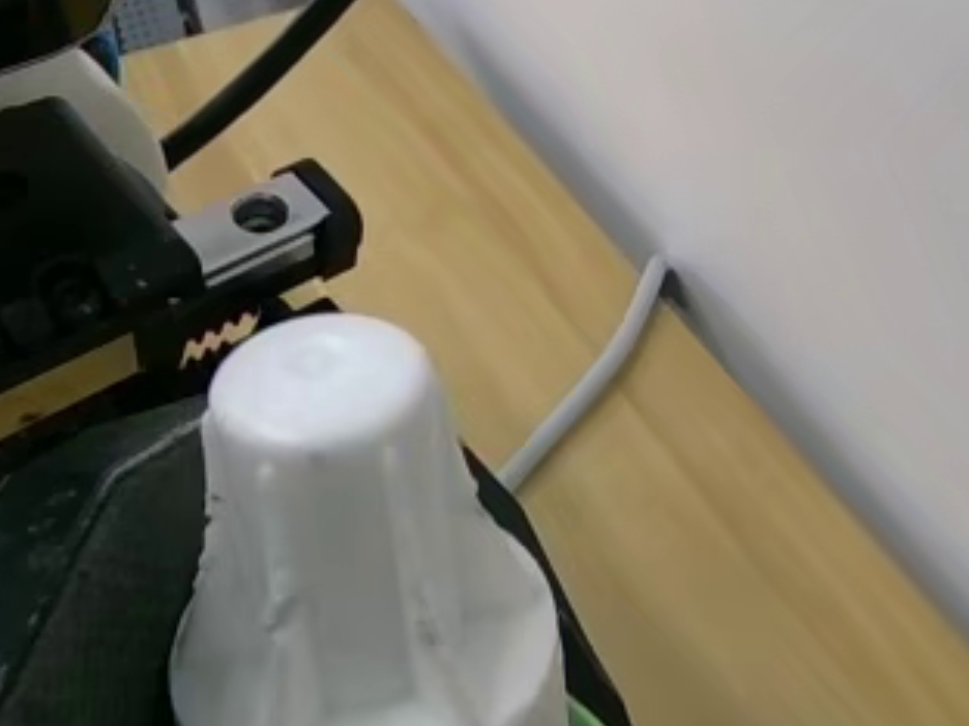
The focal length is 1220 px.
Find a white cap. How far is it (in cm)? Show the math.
Location: (371, 708)
Edge pixels: (171, 665), (553, 618)
Apparent size = sqrt((553 - 171)^2 + (665 - 618)^2) = 385 px
Physical size ≈ 2.6 cm
Depth = focal length * physical size / apparent size = 1220 * 2.6 / 385 = 8.2 cm
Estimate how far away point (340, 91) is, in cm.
54.9
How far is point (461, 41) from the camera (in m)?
0.589
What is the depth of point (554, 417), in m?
0.388
